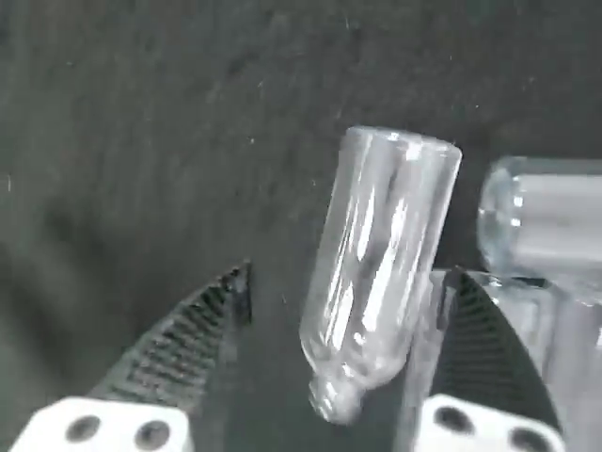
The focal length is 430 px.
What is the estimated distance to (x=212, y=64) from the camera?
0.181 m

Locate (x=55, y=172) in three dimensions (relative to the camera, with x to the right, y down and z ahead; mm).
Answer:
(-113, -23, 203)

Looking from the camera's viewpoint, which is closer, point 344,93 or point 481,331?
point 481,331

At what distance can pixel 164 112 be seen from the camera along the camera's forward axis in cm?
18.8

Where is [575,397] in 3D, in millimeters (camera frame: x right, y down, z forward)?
(105, 66, 160)

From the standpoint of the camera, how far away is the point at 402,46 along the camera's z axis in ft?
0.546

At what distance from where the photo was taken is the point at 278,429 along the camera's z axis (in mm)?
197

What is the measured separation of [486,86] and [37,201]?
0.681 ft

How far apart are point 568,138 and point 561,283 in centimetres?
5.4

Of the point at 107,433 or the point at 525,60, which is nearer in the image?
the point at 107,433

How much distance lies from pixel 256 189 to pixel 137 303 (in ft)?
0.267

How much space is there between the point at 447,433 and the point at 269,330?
12.5 centimetres

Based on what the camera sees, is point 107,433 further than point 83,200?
No

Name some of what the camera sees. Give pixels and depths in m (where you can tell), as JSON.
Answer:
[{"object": "clear bottle", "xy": [387, 234]}, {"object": "table", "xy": [113, 113], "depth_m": 0.193}]

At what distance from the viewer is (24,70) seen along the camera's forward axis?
0.652ft

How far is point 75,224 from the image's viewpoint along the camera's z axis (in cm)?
20.6

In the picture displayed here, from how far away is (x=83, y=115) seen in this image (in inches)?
7.72

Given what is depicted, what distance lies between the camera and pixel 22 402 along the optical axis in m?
0.225
